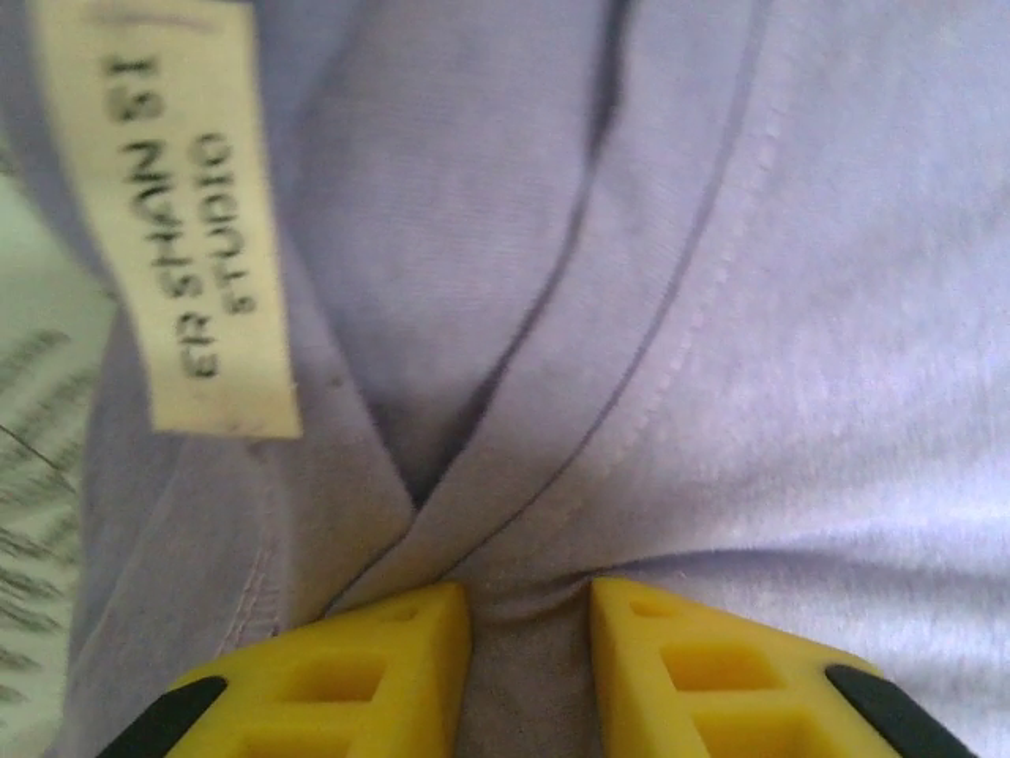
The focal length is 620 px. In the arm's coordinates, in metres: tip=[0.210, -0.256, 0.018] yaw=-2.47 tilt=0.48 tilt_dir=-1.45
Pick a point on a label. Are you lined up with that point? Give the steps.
Label: at (218, 375)
Where the gripper would land: (522, 605)
Offset right in the image ≈ -0.040 m
Offset up in the image ≈ 0.036 m
Image right, in the arm's axes = (cos(yaw), sin(yaw)) = (cos(-2.47), sin(-2.47)) = (-0.783, -0.622)
Image up, in the arm's axes = (-sin(yaw), cos(yaw)) = (0.622, -0.783)
Move = offset right * image right + offset up * image up = -0.040 * (-0.783, -0.622) + 0.036 * (0.622, -0.783) = (0.054, -0.003) m
Goal = tip + move = (0.210, -0.256) + (0.054, -0.003) = (0.264, -0.259) m
Distance to move = sqrt(0.054^2 + (-0.003)^2) = 0.054 m
Lined up (within 0.02 m)? 0.054 >= 0.02, so no
